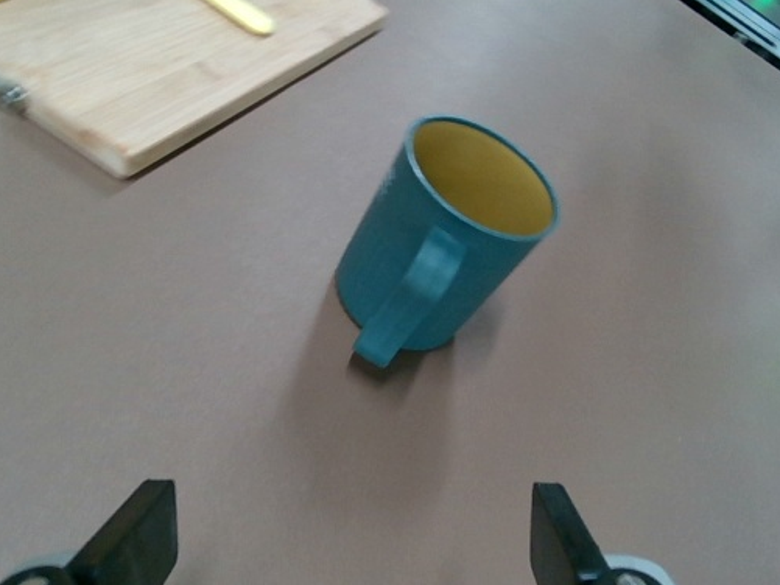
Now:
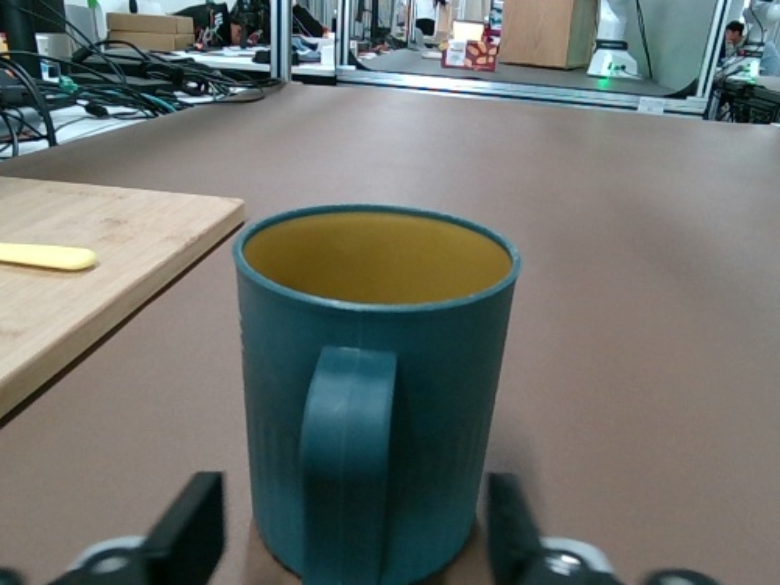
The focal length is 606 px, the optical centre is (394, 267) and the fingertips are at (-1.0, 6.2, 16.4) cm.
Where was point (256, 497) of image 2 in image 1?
[342, 273]
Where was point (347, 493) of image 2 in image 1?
[413, 303]
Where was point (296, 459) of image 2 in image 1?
[395, 275]
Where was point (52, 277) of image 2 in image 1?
[239, 32]
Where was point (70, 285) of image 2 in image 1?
[252, 46]
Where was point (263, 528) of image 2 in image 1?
[343, 293]
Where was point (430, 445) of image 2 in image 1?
[457, 294]
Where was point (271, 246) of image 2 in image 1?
[428, 139]
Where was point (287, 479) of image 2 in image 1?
[374, 277]
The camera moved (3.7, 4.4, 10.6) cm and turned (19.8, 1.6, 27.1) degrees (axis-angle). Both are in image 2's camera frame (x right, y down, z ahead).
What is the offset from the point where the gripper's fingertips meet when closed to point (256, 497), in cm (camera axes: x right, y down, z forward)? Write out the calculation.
Match in image 1: (342, 273)
Lens distortion: small
With the camera's turn undone = (342, 273) rotated by (-19.8, -1.6, -27.1) degrees = (382, 514)
Shift in x = 382 - 256 = 126 px
Pixels from centre = 382 - 394 = -12 px
Depth = (focal length · move right - pixels from centre · move ahead) / shift = (606 · 3.7 - (-12) · 10.6) / 126 = (2242.2 - (-127.2)) / 126 = 2369.4 / 126 = 18.8 cm
Right of the camera = (x - centre x) · depth / focal length = (256 - 394) · 18.8 / 606 = -4.3 cm
Down from the camera = (y - centre y) · depth / focal length = (497 - 267) · 18.8 / 606 = 7.1 cm
Offset = (right, down, depth) - fingertips = (-4.3, 7.1, 18.8) - (-1.0, 6.2, 16.4) = (-3.3, 0.9, 2.4) cm
If I closed now, would that point be between the fingertips? no
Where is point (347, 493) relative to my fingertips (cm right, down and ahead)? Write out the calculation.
Match in image 1: (413, 303)
Lens distortion: small
With the camera's turn undone = (413, 303) rotated by (-19.8, -1.6, -27.1) degrees = (465, 508)
Shift in x = 465 - 347 = 118 px
Pixels from centre = 465 - 394 = 71 px
Depth = (focal length · move right - pixels from centre · move ahead) / shift = (606 · 3.7 - 71 · 10.6) / 118 = (2242.2 - 752.6) / 118 = 1489.6 / 118 = 12.6 cm
Right of the camera = (x - centre x) · depth / focal length = (347 - 394) · 12.6 / 606 = -1.0 cm
Down from the camera = (y - centre y) · depth / focal length = (493 - 267) · 12.6 / 606 = 4.7 cm
Offset = (right, down, depth) - fingertips = (-1.0, 4.7, 12.6) - (-1.0, 6.2, 16.4) = (0.0, -1.5, -3.8) cm
If I closed now, would that point be between the fingertips? no
